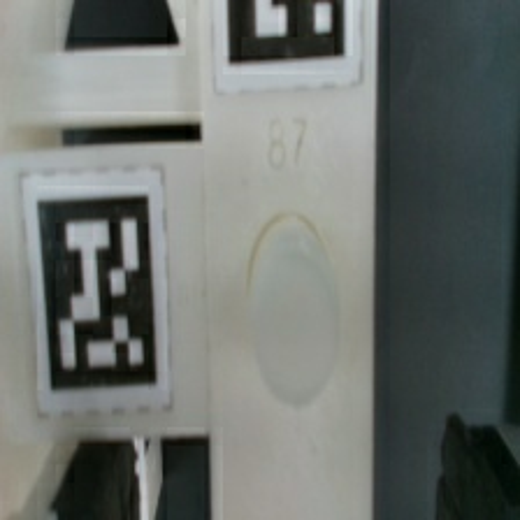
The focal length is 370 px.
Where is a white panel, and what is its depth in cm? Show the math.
Location: (291, 302)
Opposite edges: (207, 260), (372, 260)
Size in pixels = 372 - 207 = 165 px
Real size ≈ 3.1 cm
Distance = focal length * real size / size in pixels = 370 * 3.1 / 165 = 7.0 cm
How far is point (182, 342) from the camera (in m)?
0.070
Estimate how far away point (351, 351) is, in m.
0.071
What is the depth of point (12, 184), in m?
0.066
